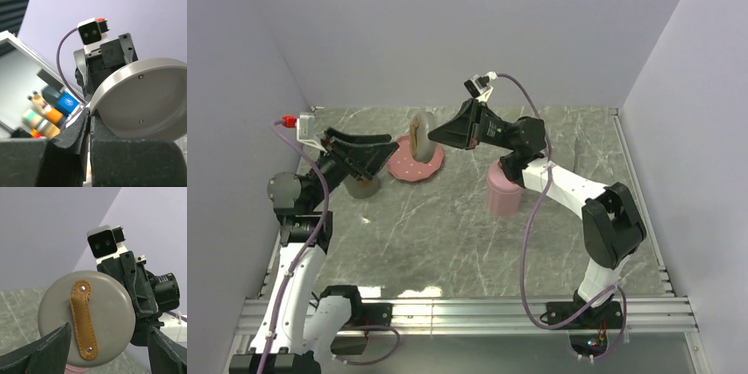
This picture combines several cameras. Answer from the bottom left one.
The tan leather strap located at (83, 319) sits 52 mm from the gripper's fingertips.
